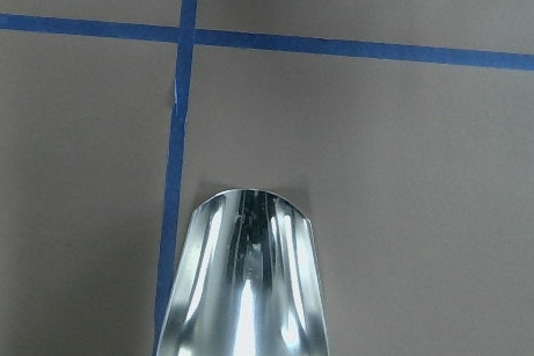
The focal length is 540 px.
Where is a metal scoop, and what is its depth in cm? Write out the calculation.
Location: (244, 325)
Endpoints: (172, 293), (320, 293)
Size in pixels = 320 - 172 = 148 px
True size ≈ 8.8 cm
Depth = focal length · true size / size in pixels = 540 · 8.8 / 148 = 32.1 cm
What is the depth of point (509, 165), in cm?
33.8
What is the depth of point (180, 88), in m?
0.341
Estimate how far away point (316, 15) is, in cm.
34.2
